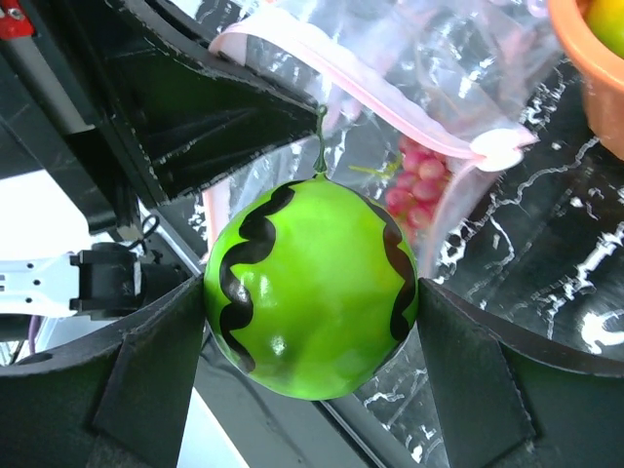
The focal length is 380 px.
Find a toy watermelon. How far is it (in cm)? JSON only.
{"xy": [310, 277], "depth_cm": 11.0}
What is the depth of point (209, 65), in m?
0.129
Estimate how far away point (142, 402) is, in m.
0.092
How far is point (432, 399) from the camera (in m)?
0.337
